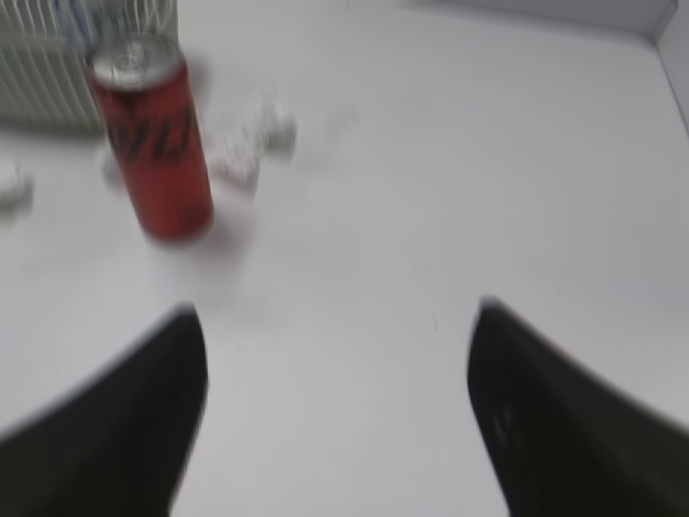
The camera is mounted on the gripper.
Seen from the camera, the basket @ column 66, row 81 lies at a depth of 406 mm.
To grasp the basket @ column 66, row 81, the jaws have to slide left.
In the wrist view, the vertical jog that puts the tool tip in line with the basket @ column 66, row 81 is 15 mm up.
